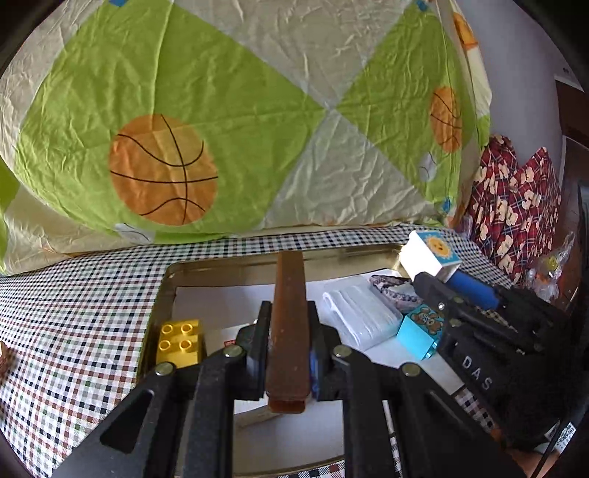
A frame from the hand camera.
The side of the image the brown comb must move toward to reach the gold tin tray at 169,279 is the left.
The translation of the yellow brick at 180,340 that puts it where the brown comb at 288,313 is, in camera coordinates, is 7.7 cm right, 3.7 cm up and 4.3 cm back.
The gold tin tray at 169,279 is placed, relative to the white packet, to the left in this shot.
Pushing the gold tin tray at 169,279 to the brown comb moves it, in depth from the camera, closer
